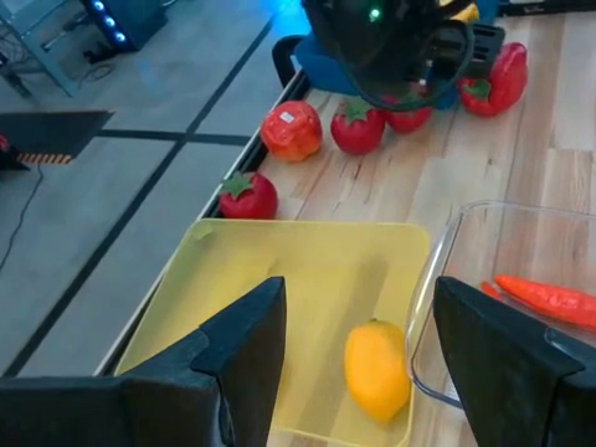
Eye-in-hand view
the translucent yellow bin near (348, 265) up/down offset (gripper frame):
12.7 cm down
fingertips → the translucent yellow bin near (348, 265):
31.8 cm
